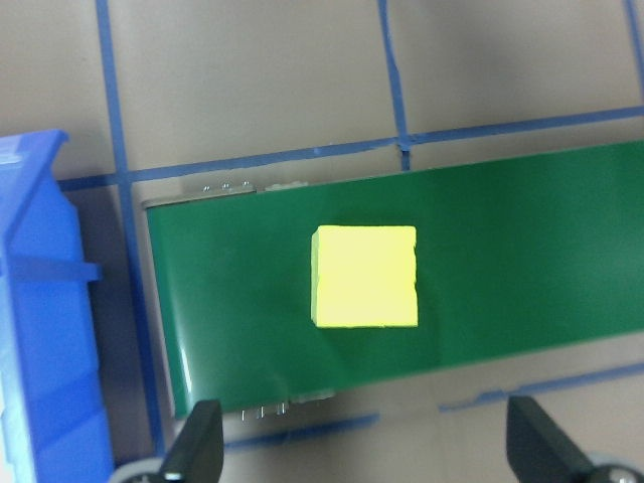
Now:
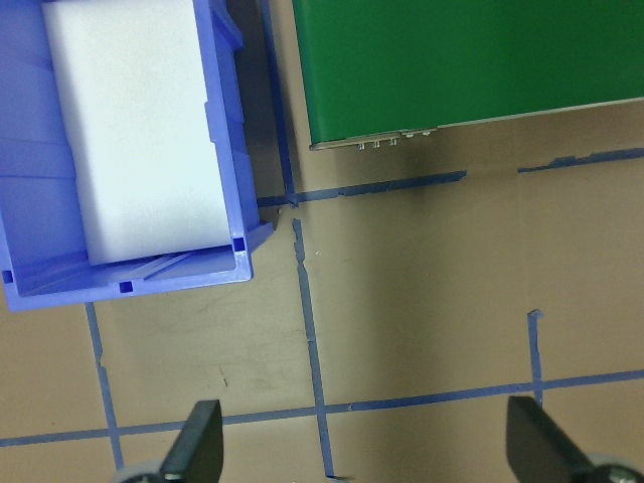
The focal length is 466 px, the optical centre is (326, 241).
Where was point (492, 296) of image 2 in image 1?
out of view
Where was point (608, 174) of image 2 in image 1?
hidden
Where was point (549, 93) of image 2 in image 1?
[465, 345]
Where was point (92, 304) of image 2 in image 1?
out of view
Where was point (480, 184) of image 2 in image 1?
[397, 429]
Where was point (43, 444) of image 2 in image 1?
out of view
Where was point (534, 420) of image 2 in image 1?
on the gripper
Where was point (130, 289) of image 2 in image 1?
out of view
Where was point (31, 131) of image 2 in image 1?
out of view
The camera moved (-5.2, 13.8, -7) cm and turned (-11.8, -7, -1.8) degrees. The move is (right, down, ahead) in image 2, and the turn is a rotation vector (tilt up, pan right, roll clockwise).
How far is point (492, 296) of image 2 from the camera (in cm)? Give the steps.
Same point in image 1: out of view, so can't triangulate
Estimated depth ≈ 49.5 cm
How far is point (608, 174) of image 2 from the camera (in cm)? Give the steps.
Same point in image 1: hidden, so can't triangulate
Estimated depth ≈ 47.3 cm
